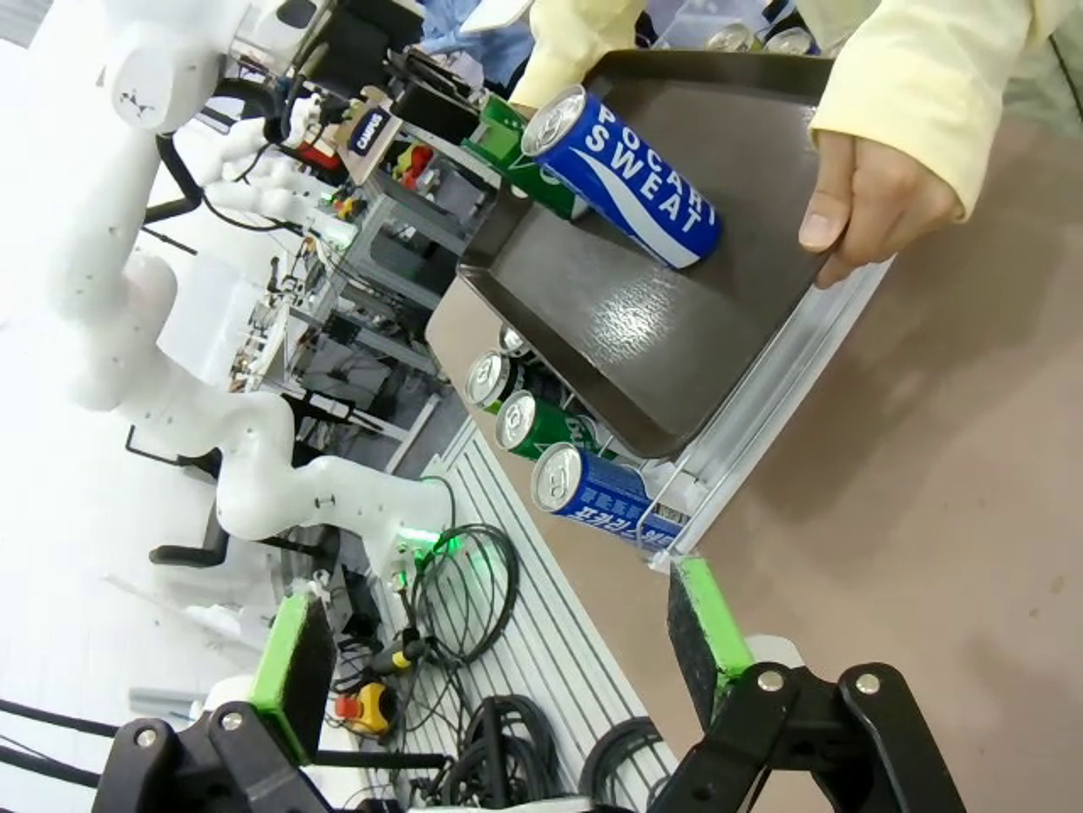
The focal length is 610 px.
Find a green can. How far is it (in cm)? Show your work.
Pixel: (532, 424)
Edge pixels: (534, 460), (560, 409)
Span in pixels = sqrt((560 - 534)**2 + (460 - 409)**2) = 57 px
Real span ~ 4.6 cm
Distance from the camera = focal length * real span / span in pixels = 610 * 4.6 / 57 = 49.2 cm
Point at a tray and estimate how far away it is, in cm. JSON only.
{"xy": [652, 342], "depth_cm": 40.7}
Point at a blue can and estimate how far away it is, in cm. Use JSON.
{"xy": [577, 136], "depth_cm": 32.3}
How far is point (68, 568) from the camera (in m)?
2.367
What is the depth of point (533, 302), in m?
0.553
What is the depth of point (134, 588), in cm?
252.1
